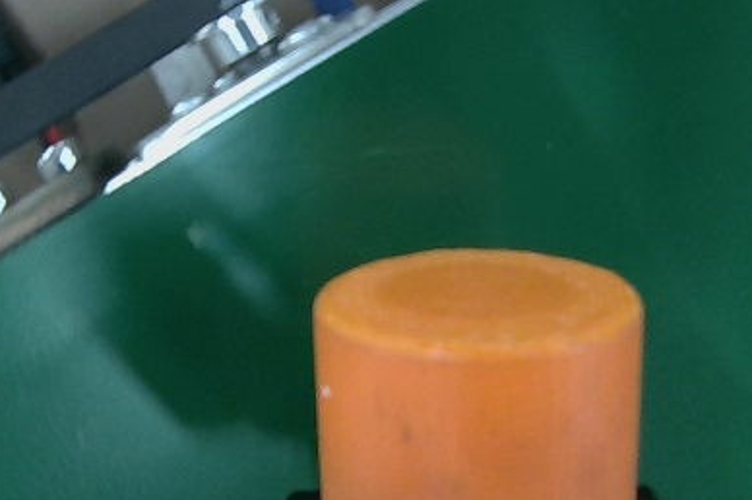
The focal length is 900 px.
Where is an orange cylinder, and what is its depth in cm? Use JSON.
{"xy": [479, 371], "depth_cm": 11.3}
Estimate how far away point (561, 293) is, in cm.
13.0
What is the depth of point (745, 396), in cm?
18.1
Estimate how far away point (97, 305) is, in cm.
16.5
